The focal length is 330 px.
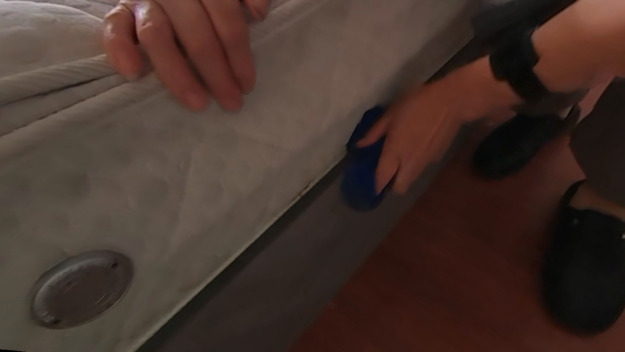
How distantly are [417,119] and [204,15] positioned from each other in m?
0.243

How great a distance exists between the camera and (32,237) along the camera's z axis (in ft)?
0.567

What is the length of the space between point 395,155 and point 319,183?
0.090 m

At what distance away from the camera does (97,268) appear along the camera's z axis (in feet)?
0.636

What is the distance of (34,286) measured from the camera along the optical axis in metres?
0.176

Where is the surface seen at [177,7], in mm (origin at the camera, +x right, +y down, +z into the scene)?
(-79, -99, 193)

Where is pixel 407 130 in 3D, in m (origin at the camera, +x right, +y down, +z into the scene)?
(0.104, -0.050, 0.359)

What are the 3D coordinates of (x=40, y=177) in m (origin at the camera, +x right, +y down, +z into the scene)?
(-0.140, 0.001, 0.169)

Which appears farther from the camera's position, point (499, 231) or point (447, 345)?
point (499, 231)

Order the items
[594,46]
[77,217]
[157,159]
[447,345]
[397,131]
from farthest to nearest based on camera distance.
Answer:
[447,345]
[397,131]
[594,46]
[157,159]
[77,217]

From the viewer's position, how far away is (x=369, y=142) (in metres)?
0.380

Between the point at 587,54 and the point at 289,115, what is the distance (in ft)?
0.757

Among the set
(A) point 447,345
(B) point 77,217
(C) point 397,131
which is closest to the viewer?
(B) point 77,217

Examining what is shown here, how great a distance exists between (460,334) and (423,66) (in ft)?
1.297

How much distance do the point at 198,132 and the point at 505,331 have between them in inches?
19.65

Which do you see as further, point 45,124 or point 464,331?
point 464,331

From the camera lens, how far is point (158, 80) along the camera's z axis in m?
0.193

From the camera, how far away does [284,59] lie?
0.849 ft

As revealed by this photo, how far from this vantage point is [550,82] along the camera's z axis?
273 mm

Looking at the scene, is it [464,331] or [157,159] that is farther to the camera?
[464,331]

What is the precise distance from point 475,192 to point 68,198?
0.600 meters

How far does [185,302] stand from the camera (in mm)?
293

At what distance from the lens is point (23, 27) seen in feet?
0.569
